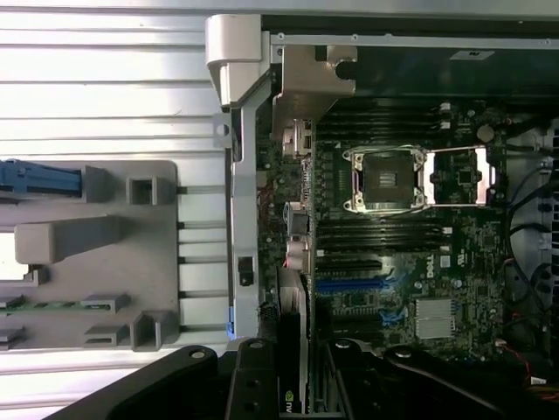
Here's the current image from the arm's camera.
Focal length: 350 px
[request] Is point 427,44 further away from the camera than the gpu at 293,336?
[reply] yes
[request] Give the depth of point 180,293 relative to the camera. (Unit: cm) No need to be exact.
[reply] 40 cm
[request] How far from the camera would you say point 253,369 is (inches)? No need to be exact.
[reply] 4 in
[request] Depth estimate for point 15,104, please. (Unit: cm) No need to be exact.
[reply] 38 cm
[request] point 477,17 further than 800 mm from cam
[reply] no
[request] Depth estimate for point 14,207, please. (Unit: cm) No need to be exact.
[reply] 37 cm
